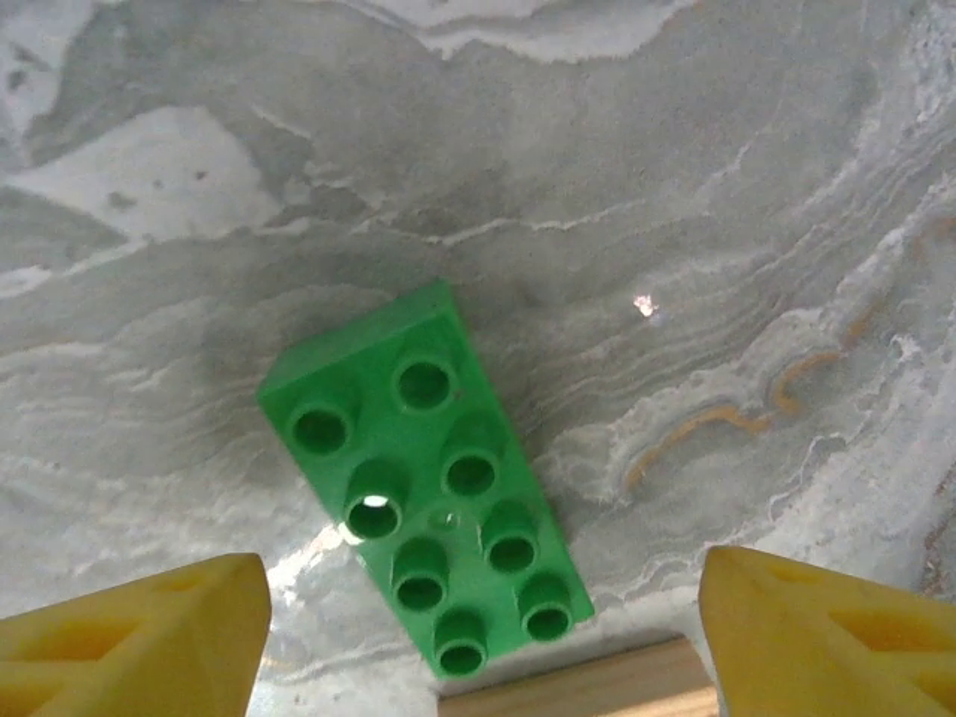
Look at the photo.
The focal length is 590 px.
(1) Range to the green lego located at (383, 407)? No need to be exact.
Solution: Maybe 9 centimeters.
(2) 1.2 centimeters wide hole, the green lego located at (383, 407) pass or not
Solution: no
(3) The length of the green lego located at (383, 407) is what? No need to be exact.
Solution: Approximately 7 centimeters.
